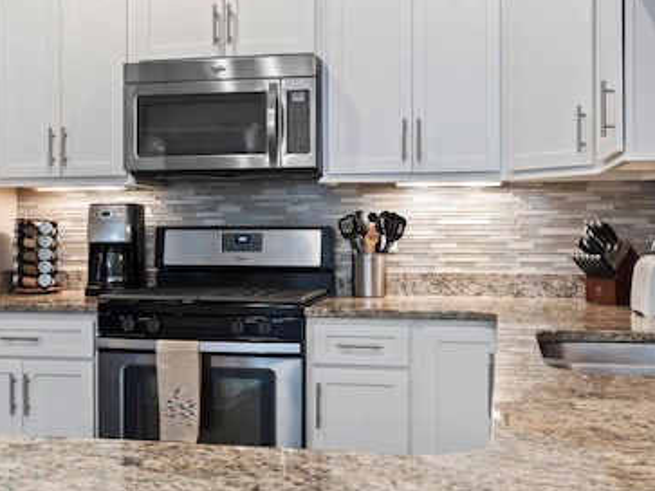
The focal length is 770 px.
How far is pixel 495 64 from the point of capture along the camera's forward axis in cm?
296

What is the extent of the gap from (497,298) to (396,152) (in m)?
0.74

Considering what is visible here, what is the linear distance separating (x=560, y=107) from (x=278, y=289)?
1339 millimetres

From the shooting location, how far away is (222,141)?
3.04 meters

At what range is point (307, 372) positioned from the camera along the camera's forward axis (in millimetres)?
2786

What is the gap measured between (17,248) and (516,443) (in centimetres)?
283

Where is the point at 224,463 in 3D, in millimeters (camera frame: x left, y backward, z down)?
(112, -837, 236)

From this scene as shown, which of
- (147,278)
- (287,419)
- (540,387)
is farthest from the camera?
(147,278)

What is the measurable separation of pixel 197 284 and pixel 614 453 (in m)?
2.65

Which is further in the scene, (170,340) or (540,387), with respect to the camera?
(170,340)

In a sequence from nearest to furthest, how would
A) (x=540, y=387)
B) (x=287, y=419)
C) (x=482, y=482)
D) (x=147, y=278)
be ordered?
(x=482, y=482)
(x=540, y=387)
(x=287, y=419)
(x=147, y=278)

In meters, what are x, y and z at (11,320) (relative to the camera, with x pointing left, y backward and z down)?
(1.24, -2.99, 0.29)

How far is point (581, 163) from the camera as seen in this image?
2.68 meters

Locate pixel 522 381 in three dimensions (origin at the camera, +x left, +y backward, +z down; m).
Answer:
(-0.35, -1.40, 0.25)

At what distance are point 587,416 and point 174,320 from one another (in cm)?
196

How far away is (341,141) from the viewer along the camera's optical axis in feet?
10.0

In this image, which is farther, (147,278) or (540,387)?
(147,278)

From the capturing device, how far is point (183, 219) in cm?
347

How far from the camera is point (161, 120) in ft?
10.1

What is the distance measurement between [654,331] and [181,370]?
1.58 metres

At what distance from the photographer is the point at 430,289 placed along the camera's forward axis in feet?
10.7

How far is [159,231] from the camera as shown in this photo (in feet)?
11.3

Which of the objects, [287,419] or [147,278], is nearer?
[287,419]
